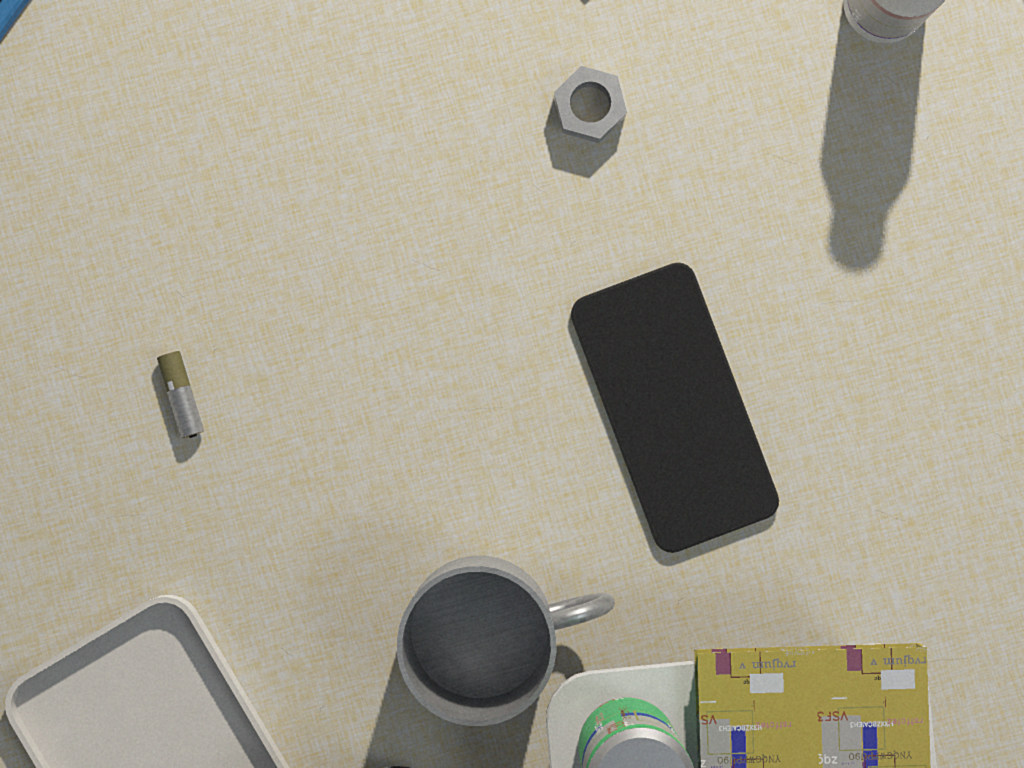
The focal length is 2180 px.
[request] The mug at (484,639) is how far from the camera? Measure in cm. Roughly is fine.
[reply] 129 centimeters
[request] The nut at (594,81) is how far from the camera? Measure in cm. Roughly is fine.
[reply] 128 centimeters
[request] The phone at (674,407) is how far from the camera? Measure in cm. Roughly is fine.
[reply] 128 centimeters
[request] Point (451,630) is how far from the camera? Measure in cm. Roughly is fine.
[reply] 129 centimeters
[request] Point (511,632) is how far from the camera? Measure in cm. Roughly is fine.
[reply] 129 centimeters
[request] The battery at (180,394) is how far from the camera? Measure in cm. Roughly is fine.
[reply] 128 centimeters
[request] In three-dimensional space, how far apart are point (451,630) and the phone at (674,407)? Measure in cm. Roughly is fine.
[reply] 19 centimeters
